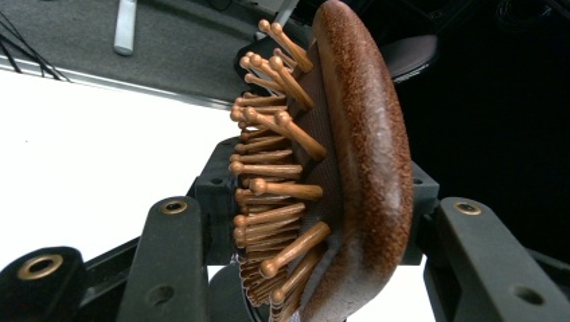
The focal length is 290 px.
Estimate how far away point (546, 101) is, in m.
0.959
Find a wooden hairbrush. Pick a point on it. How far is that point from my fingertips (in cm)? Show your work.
Where the fingertips would meet: at (311, 166), depth ≈ 11.2 cm
Wooden hairbrush: at (321, 164), depth ≈ 7.6 cm
Ahead = object depth − fingertip depth = 7.6 − 11.2 = -3.6 cm
Right of the fingertips ≈ 0.0 cm
Down from the fingertips ≈ -0.1 cm
Distance = √(ahead² + right² + down²) = √((-3.6)² + 0.0² + (-0.1)²) = 3.6 cm
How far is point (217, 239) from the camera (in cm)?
8.5
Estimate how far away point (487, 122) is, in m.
1.076
